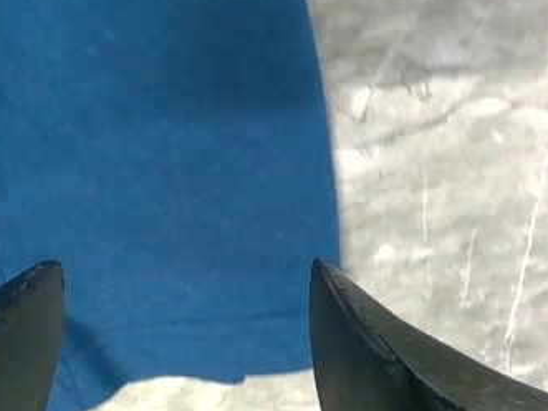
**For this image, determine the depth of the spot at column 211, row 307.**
24.8 centimetres

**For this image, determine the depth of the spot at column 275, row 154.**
21.7 centimetres

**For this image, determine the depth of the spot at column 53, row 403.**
25.7 centimetres

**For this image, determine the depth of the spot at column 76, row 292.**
23.3 centimetres

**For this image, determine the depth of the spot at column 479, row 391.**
8.0 centimetres

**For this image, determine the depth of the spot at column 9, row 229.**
21.3 centimetres

